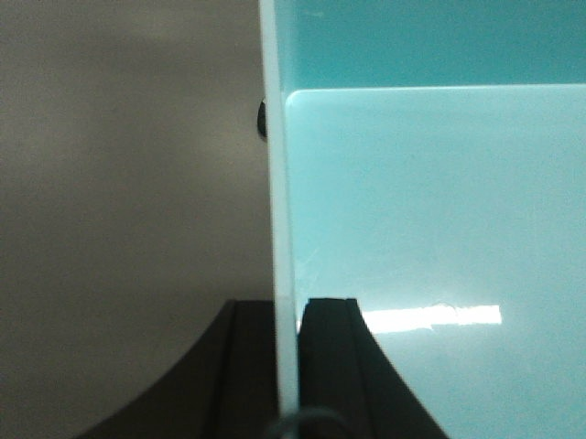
> How far does the camera sit from the spot at pixel (580, 117)? Use a full sentence.
The camera is separated from the spot at pixel (580, 117) by 374 millimetres.
> What is the direct line distance between the spot at pixel (431, 83) and the spot at pixel (375, 121)? Use a full sentence.
The distance of the spot at pixel (431, 83) from the spot at pixel (375, 121) is about 59 millimetres.
> The spot at pixel (572, 169) further away than the spot at pixel (484, 49)? (yes/no)
yes
> depth from camera for the spot at pixel (557, 21)
Use a full sentence.
Relative to the camera, the spot at pixel (557, 21) sits at a depth of 231 millimetres.
> I want the one farther from the camera, the spot at pixel (490, 418) or the spot at pixel (431, 83). Use a full sentence.
In this photo, of the spot at pixel (490, 418) and the spot at pixel (431, 83), the more distant one is the spot at pixel (431, 83).
> how far away is the spot at pixel (375, 121) from the camera in this shot
Use a full sentence.
Looking through the camera, the spot at pixel (375, 121) is about 357 millimetres away.
